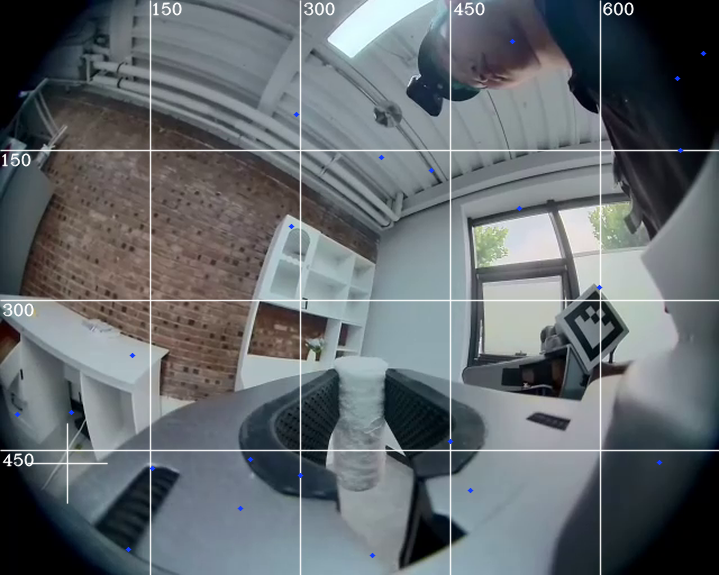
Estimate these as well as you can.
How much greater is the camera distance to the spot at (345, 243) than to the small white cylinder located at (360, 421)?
182 centimetres.
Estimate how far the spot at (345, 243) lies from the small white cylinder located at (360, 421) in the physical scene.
192 centimetres.
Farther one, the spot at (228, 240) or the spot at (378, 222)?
The spot at (378, 222).
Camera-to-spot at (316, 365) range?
147 centimetres.
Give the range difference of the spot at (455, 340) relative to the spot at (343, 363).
114 centimetres.
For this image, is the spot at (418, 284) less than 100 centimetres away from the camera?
Nope.
